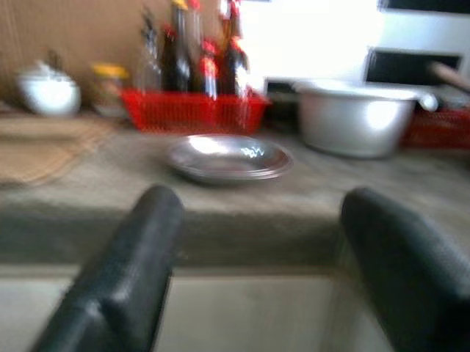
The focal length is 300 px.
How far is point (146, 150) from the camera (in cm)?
52.8
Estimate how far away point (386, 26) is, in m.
0.818
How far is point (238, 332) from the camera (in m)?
0.402
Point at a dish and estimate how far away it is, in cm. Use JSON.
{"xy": [228, 158], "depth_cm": 49.6}
